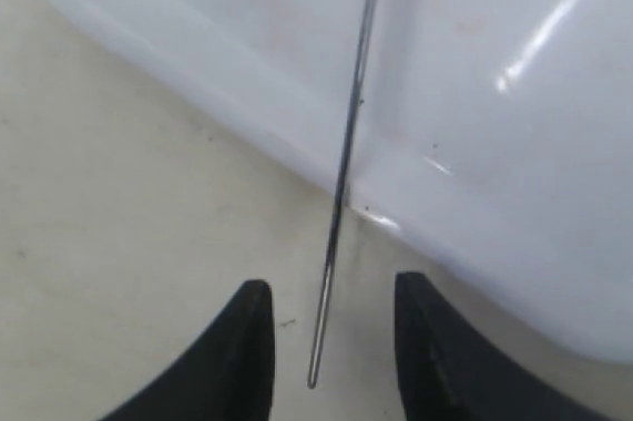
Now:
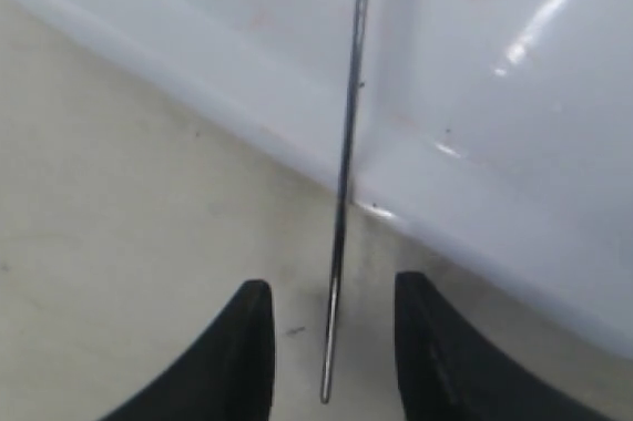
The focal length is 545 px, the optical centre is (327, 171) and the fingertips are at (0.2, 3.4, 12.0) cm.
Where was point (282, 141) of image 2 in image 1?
[288, 147]
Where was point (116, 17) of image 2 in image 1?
[146, 29]
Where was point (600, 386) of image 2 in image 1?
[561, 383]
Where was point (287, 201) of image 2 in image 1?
[289, 204]
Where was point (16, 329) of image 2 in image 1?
[25, 314]
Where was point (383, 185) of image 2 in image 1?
[376, 191]
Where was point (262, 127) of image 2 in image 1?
[269, 133]
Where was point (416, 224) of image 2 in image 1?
[404, 227]
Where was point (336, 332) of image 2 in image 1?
[325, 324]
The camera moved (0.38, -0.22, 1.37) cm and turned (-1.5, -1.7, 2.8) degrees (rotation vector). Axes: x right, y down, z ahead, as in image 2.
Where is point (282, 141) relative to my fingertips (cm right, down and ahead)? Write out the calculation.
Same point in image 1: (288, 147)
Lens distortion: small
With the camera's turn undone = (288, 147) rotated by (1.5, 1.7, -2.8) degrees = (303, 134)
Shift in x = 303 - 282 = 21 px
Pixels from centre = 303 - 327 = -24 px
Depth = (focal length * move right - pixels from centre * move ahead) / shift = (545 * 0.38 - (-24) * 1.37) / 21 = (207.1 - (-32.88)) / 21 = 239.98 / 21 = 11.4 cm
Right of the camera = (x - centre x) * depth / focal length = (282 - 327) * 11.4 / 545 = -0.9 cm
Down from the camera = (y - centre y) * depth / focal length = (141 - 171) * 11.4 / 545 = -0.6 cm
From the fingertips = (right, down, depth) - fingertips = (-0.9, -0.6, 11.4) - (0.2, 3.4, 12.0) = (-1.1, -4.0, -0.6) cm
Is that point where the fingertips would close? no
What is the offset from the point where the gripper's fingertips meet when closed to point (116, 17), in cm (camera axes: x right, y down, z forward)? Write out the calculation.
Same point in image 1: (146, 29)
Lens distortion: small
With the camera's turn undone = (146, 29) rotated by (1.5, 1.7, -2.8) degrees = (156, 24)
Shift in x = 156 - 116 = 40 px
Pixels from centre = 156 - 327 = -171 px
Depth = (focal length * move right - pixels from centre * move ahead) / shift = (545 * 0.38 - (-171) * 1.37) / 40 = (207.1 - (-234.27)) / 40 = 441.37 / 40 = 11.0 cm
Right of the camera = (x - centre x) * depth / focal length = (116 - 327) * 11.0 / 545 = -4.3 cm
Down from the camera = (y - centre y) * depth / focal length = (17 - 171) * 11.0 / 545 = -3.1 cm
From the fingertips = (right, down, depth) - fingertips = (-4.3, -3.1, 11.0) - (0.2, 3.4, 12.0) = (-4.5, -6.5, -1.0) cm
Is that point where the fingertips would close? no
